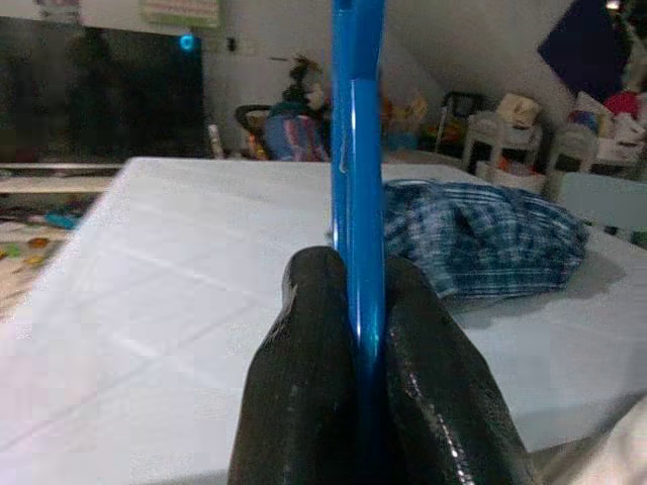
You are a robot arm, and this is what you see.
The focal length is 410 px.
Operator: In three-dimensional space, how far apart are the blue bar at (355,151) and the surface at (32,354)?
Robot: About 13.1 inches.
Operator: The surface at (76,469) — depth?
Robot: The surface at (76,469) sits about 8.9 inches away.
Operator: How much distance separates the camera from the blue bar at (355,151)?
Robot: Roughly 3.2 inches.
